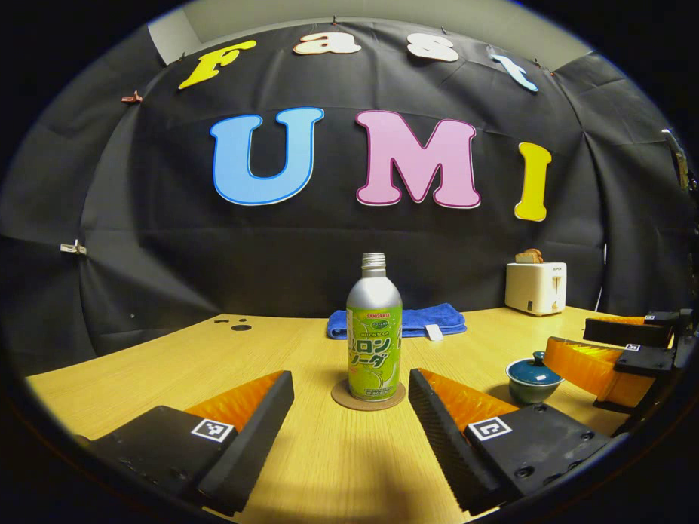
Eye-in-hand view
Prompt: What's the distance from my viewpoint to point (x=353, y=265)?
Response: 0.624m

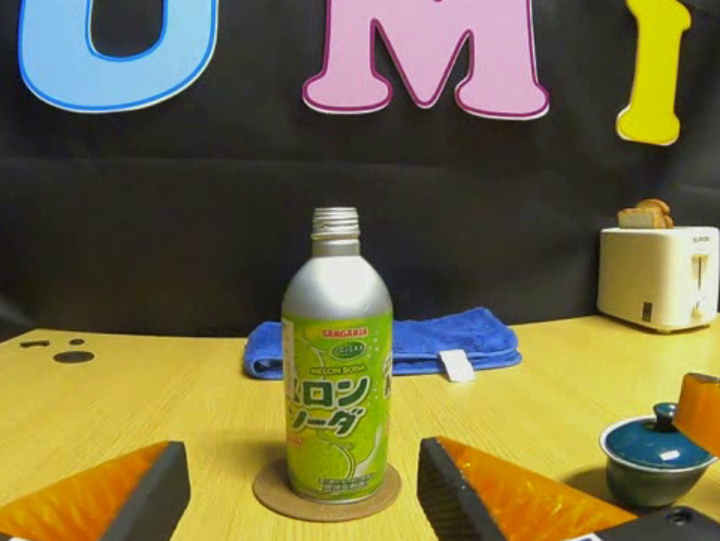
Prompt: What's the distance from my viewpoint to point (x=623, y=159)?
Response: 0.681m

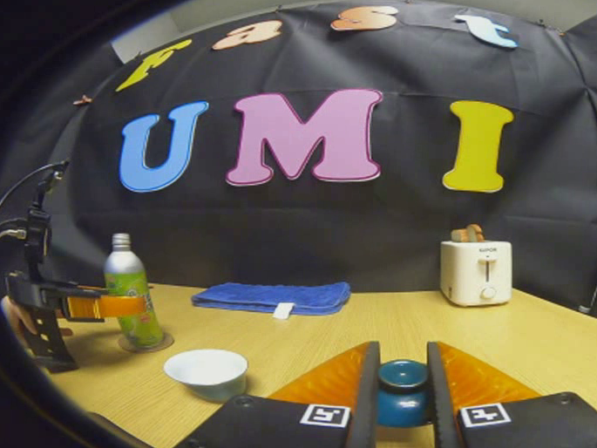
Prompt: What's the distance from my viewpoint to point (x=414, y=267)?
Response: 0.661m

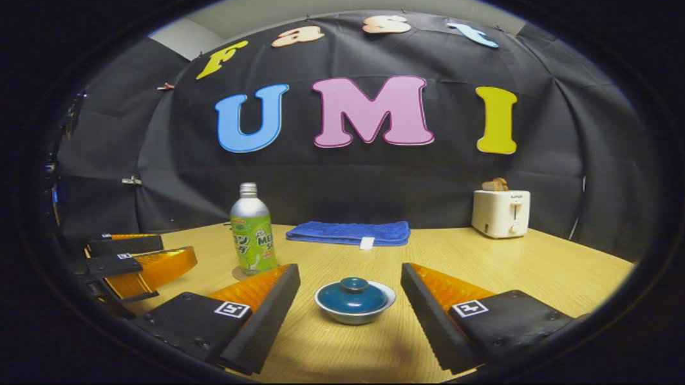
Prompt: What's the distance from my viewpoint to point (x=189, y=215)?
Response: 0.624m

